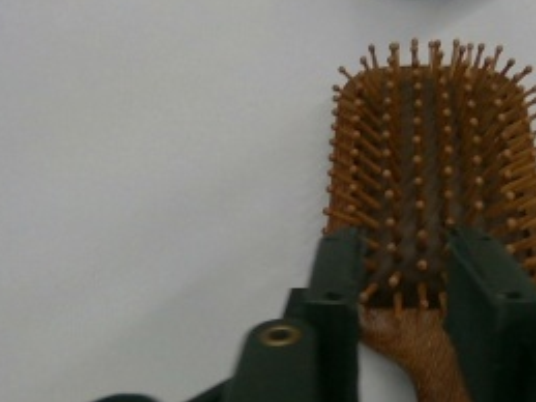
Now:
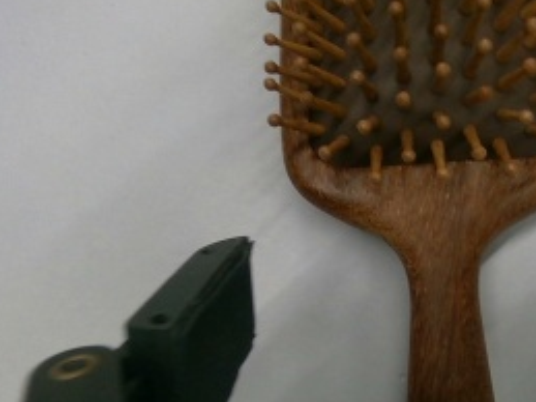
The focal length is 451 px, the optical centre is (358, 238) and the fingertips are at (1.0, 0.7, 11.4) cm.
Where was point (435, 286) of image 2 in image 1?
out of view
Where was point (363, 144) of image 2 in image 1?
[388, 290]
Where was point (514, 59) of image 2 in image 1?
[497, 218]
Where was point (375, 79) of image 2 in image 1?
[400, 246]
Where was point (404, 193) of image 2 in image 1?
[417, 330]
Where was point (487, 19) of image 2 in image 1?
[479, 192]
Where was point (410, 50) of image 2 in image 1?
[426, 227]
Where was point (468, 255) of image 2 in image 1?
[463, 382]
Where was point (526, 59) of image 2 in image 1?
[508, 218]
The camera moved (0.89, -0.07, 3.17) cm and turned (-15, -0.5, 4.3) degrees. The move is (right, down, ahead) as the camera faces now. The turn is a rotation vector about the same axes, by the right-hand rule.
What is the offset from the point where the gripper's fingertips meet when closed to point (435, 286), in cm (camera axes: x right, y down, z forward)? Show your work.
Match in image 1: out of view, so can't triangulate
Estimated depth: about 9.9 cm
Right of the camera = (x - centre x) * depth / focal length = (435 - 358) * 9.9 / 451 = 1.7 cm
Down from the camera = (y - centre y) * depth / focal length = (286 - 238) * 9.9 / 451 = 1.1 cm
From the fingertips = (right, down, depth) - fingertips = (1.7, 1.1, 9.9) - (1.0, 0.7, 11.4) = (0.7, 0.4, -1.5) cm
Would the fingertips close on that exact spot? yes
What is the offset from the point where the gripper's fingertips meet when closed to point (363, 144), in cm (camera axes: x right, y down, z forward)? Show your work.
Match in image 1: (388, 290)
Lens distortion: small
With the camera's turn undone = (388, 290) rotated by (15, 0.5, -4.3) degrees = (391, 169)
Shift in x = 391 - 363 = 28 px
Pixels from centre = 391 - 358 = 33 px
Depth = (focal length * move right - pixels from centre * move ahead) / shift = (451 * 0.89 - 33 * 3.17) / 28 = (401.39 - 104.61) / 28 = 296.78 / 28 = 10.6 cm
Right of the camera = (x - centre x) * depth / focal length = (363 - 358) * 10.6 / 451 = 0.1 cm
Down from the camera = (y - centre y) * depth / focal length = (144 - 238) * 10.6 / 451 = -2.2 cm
From the fingertips = (right, down, depth) - fingertips = (0.1, -2.2, 10.6) - (1.0, 0.7, 11.4) = (-0.9, -2.9, -0.8) cm
Would the fingertips close on that exact spot? no
